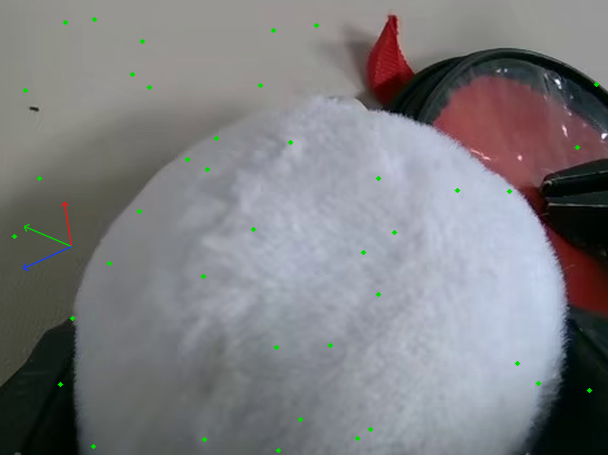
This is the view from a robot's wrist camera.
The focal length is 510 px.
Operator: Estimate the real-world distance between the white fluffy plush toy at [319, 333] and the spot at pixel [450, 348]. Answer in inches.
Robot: Taking depth into account, the white fluffy plush toy at [319, 333] and the spot at pixel [450, 348] are 0.6 inches apart.
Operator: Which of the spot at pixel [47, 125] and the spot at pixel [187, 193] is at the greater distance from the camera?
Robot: Checking the spot at pixel [47, 125] against the spot at pixel [187, 193], the farther from the camera turns out to be the spot at pixel [47, 125].
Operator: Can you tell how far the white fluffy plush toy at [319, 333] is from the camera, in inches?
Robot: The white fluffy plush toy at [319, 333] has a depth from the camera of 2.4 inches.
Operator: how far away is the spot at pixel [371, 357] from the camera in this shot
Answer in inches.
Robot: Along the camera's viewing axis, the spot at pixel [371, 357] is 2.3 inches out.
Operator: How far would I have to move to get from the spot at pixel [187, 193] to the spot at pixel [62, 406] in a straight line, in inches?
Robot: Between the spot at pixel [187, 193] and the spot at pixel [62, 406], the distance is 1.3 inches.
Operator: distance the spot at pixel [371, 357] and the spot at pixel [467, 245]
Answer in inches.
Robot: The Euclidean distance from the spot at pixel [371, 357] to the spot at pixel [467, 245] measures 0.8 inches.
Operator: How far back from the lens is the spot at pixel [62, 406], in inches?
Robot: The spot at pixel [62, 406] sits 2.5 inches from the camera.
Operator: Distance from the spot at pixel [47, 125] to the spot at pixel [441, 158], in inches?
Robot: The distance separating the spot at pixel [441, 158] and the spot at pixel [47, 125] is roughly 3.6 inches.
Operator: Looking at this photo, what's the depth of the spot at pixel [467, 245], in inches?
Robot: The spot at pixel [467, 245] lies at roughly 2.6 inches from the camera.
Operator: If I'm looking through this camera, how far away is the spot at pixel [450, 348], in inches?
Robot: The camera sees the spot at pixel [450, 348] at a depth of 2.4 inches.
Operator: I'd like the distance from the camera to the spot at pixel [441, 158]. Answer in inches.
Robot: The estimated depth of the spot at pixel [441, 158] from the camera is 2.8 inches.
